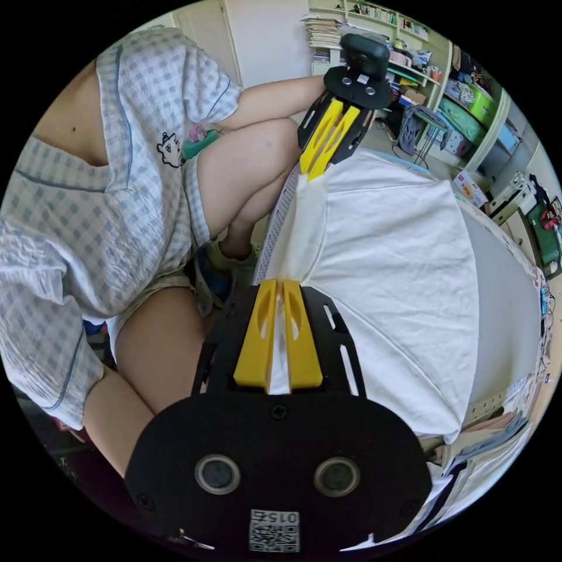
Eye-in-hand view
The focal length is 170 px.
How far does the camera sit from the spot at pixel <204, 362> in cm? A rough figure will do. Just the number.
7
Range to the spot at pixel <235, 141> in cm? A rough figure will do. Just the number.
27
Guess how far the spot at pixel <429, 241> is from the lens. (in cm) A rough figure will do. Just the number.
26
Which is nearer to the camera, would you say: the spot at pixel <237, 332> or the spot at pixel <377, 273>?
spot at pixel <237, 332>
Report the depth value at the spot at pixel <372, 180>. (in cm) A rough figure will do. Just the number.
31
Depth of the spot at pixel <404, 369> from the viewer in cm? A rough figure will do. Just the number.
21
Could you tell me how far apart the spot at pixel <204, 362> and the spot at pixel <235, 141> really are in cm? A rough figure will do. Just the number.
42
